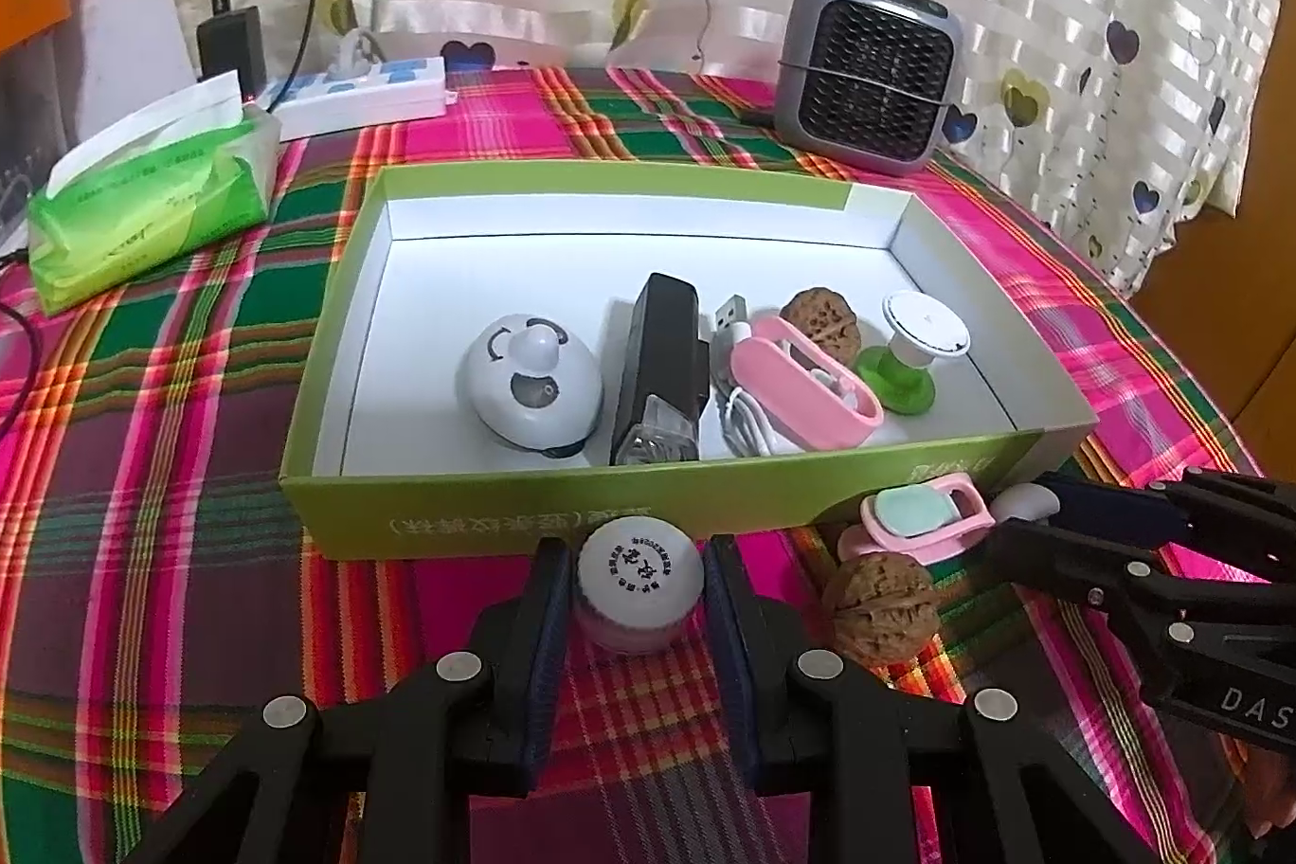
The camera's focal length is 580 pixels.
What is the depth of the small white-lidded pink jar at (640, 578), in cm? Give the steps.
Physical size ≈ 3.0 cm
Edge pixels: (640, 515), (640, 654)
Size in pixels = 654 − 515 = 139 px
Distance = focal length × physical size ÷ size in pixels = 580 × 3.0 ÷ 139 = 12.5 cm
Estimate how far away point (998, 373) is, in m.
0.20
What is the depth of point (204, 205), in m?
0.19
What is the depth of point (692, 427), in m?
0.14
